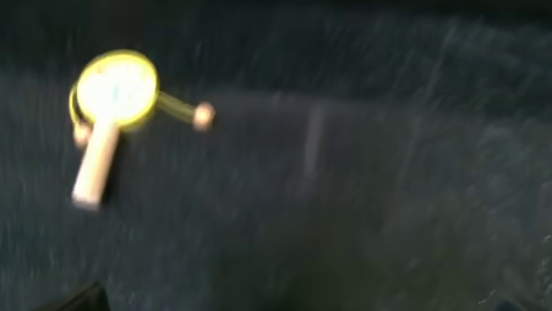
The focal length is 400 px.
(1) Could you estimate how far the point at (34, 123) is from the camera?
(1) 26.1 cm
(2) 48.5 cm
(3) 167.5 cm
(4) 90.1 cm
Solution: (1)
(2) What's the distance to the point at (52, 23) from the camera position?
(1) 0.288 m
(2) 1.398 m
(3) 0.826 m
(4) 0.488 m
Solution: (1)
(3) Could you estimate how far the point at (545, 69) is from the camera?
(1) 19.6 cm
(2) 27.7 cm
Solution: (2)
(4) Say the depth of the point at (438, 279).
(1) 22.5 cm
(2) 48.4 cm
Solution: (1)
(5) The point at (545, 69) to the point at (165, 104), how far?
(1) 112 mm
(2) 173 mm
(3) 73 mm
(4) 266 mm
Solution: (4)
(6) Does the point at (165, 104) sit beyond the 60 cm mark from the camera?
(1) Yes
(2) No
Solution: (2)
